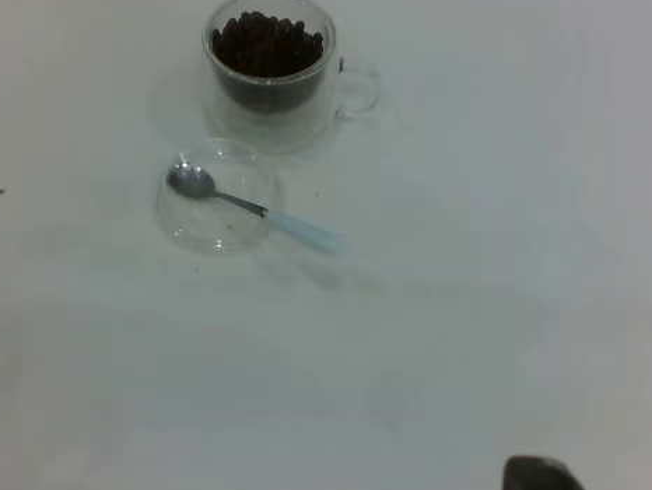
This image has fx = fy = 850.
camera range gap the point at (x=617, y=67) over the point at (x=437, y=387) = 0.159 m.
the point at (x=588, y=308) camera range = 0.545 m.
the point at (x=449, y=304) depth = 0.541 m.
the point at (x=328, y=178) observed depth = 0.592 m.
